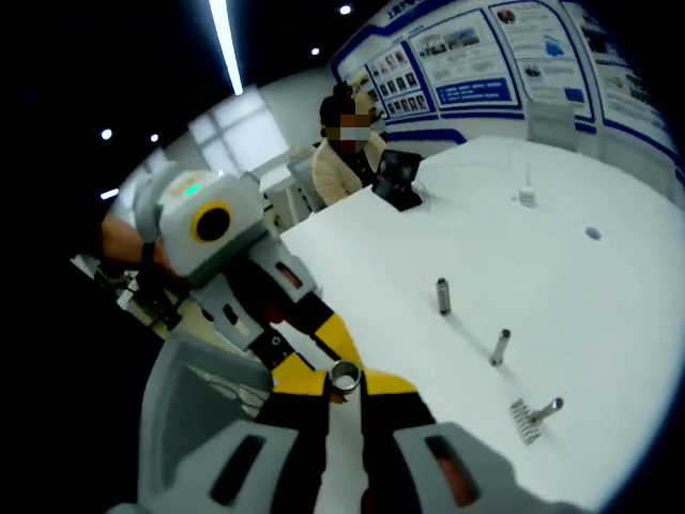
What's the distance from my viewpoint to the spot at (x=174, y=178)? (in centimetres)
11.3cm

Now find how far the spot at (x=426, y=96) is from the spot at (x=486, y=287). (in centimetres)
293.6cm

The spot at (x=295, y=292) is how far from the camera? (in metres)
0.146m

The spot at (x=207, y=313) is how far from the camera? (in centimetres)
13.6cm

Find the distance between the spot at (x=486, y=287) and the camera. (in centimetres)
27.3cm

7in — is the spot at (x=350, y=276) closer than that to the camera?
no

